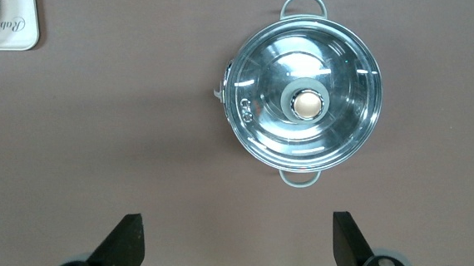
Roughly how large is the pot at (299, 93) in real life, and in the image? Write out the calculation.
Real span: about 24.3 cm
Edges: (247, 150), (359, 38)
Span in pixels = sqrt((359 - 247)^2 + (150 - 38)^2) = 158 px
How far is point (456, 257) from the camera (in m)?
0.69
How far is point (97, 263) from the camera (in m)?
0.11
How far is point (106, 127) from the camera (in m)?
0.64
